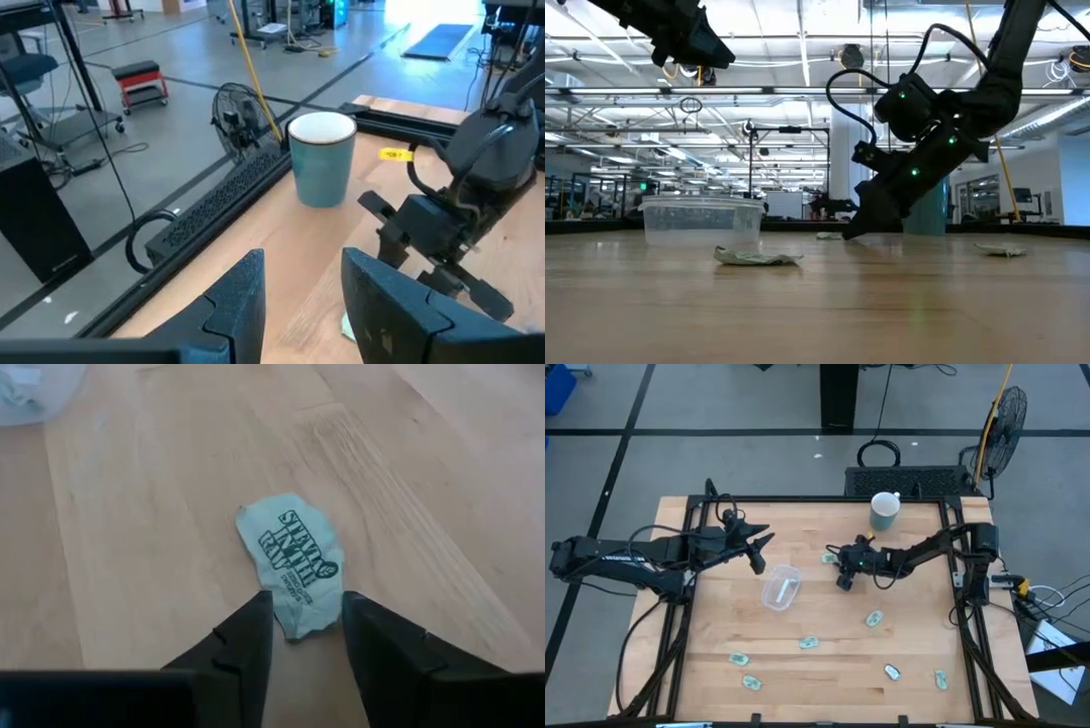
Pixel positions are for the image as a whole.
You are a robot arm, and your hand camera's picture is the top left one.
> Distance, please: fingertips to the mug at (x=322, y=159).
A: 6.6 in
B: 68.6 in
C: 31.4 in
D: 14.4 in
D
